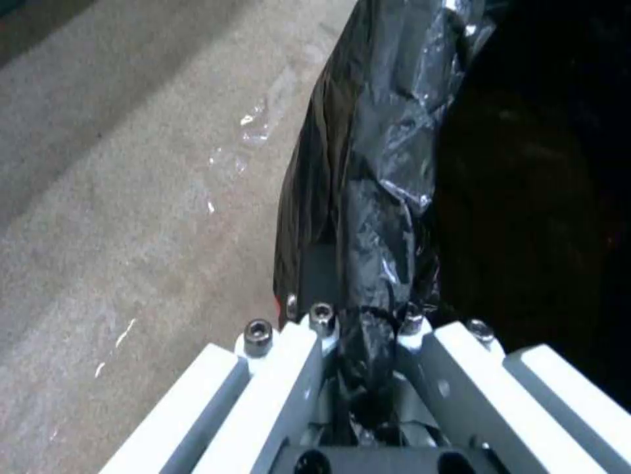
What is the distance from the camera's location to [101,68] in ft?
1.60

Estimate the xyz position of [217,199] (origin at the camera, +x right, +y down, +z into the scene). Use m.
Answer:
(-0.154, -0.043, 0.513)

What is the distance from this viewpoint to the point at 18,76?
1.440 ft

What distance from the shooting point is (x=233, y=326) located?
47.5 cm

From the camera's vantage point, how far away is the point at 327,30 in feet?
2.35

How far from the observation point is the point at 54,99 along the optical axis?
0.45 metres

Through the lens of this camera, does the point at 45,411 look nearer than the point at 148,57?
Yes

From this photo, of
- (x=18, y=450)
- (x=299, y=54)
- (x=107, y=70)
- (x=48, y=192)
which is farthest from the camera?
(x=299, y=54)

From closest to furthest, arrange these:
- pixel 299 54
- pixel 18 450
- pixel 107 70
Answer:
pixel 18 450 < pixel 107 70 < pixel 299 54

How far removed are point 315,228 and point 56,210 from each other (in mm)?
445

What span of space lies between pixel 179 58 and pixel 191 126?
98 millimetres

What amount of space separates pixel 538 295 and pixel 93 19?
64.9 cm

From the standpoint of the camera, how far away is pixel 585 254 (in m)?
0.22

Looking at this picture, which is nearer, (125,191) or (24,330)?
(24,330)

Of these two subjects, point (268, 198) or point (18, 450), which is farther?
point (268, 198)

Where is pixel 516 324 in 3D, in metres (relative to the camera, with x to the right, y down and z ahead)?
(0.157, 0.052, 0.247)

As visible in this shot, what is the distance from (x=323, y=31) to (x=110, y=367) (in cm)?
62.4

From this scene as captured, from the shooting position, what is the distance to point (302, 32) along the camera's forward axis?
2.238 ft

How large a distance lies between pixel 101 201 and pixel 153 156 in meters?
0.09

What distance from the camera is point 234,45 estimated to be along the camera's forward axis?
600mm

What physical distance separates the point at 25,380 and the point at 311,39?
0.64m

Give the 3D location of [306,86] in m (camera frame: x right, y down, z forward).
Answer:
(-0.015, -0.227, 0.649)

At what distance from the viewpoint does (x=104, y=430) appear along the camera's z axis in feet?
1.26
